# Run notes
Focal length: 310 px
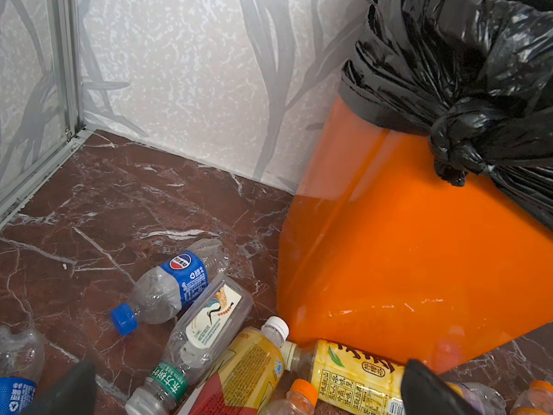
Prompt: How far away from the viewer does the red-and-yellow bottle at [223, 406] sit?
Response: 0.281 m.

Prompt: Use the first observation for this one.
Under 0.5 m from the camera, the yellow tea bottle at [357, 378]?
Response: Yes.

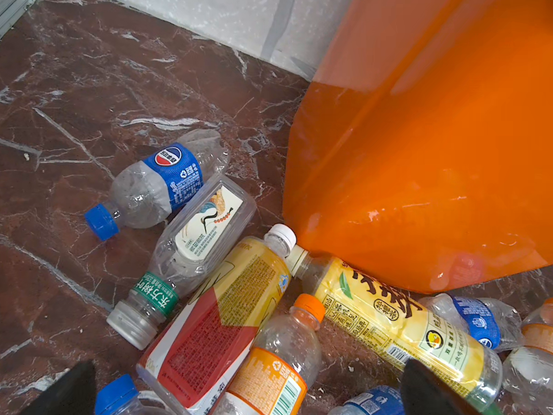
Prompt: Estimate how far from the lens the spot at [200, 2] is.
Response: 0.480 m.

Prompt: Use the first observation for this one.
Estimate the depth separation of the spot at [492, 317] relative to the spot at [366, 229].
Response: 0.061 m.

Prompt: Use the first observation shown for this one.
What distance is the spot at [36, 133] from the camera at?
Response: 0.511 m.

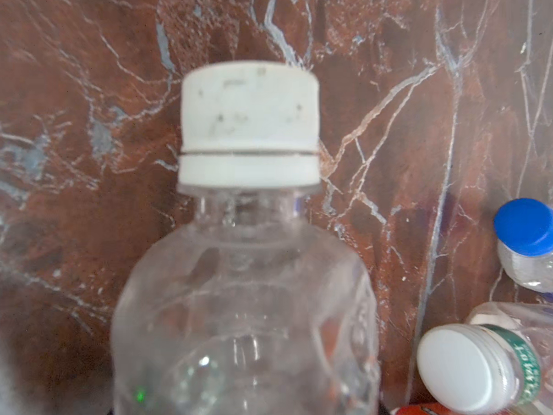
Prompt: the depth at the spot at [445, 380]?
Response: 0.172 m.

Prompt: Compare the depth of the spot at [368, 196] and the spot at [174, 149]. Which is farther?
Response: The spot at [368, 196].

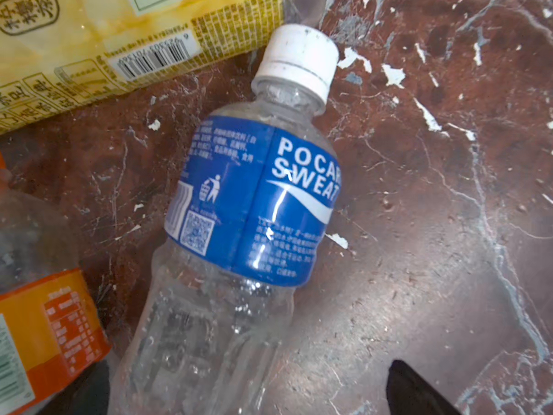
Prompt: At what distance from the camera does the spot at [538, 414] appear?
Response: 0.169 m.

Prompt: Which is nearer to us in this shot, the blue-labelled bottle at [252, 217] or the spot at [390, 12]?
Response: The blue-labelled bottle at [252, 217].

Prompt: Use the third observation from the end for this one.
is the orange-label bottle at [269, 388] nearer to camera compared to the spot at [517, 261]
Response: Yes.

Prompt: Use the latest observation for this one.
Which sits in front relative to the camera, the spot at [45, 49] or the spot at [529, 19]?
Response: The spot at [45, 49].

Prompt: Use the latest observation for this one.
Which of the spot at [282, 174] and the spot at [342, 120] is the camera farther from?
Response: The spot at [342, 120].

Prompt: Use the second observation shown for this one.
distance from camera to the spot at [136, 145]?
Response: 0.356 m.

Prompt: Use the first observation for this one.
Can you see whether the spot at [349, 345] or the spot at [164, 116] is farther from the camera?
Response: The spot at [164, 116].

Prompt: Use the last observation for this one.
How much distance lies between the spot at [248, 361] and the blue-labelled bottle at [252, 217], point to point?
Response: 0.049 m.

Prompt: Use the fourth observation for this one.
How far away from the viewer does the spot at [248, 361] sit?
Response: 0.110 m.

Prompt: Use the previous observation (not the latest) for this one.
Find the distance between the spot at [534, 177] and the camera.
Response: 0.273 m.

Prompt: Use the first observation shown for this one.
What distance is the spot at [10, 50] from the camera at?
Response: 0.407 m.

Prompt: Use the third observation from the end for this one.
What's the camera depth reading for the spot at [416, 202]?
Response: 0.250 m.

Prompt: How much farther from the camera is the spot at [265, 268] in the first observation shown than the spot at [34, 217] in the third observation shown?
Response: 0.416 m.

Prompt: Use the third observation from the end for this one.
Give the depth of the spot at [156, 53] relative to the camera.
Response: 0.434 m.

